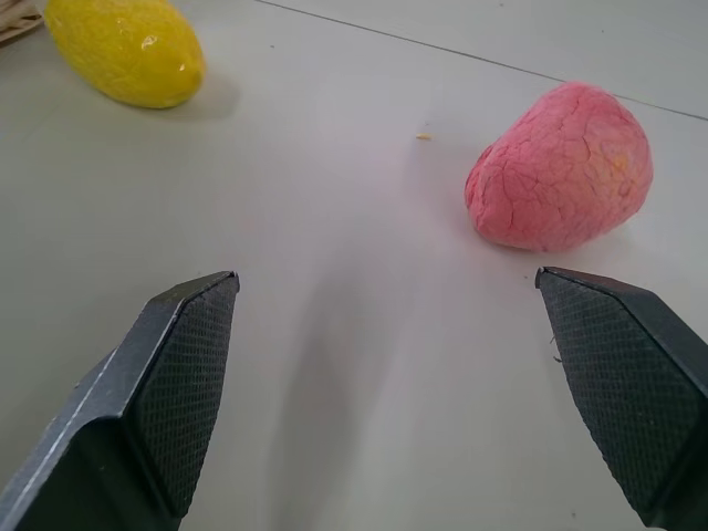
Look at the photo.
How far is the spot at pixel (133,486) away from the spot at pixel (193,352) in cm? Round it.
2

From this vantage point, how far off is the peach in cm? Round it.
16

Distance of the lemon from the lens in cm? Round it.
18

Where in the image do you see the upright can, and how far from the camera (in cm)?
Can't see any upright can.

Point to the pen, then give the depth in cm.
Pen not visible.

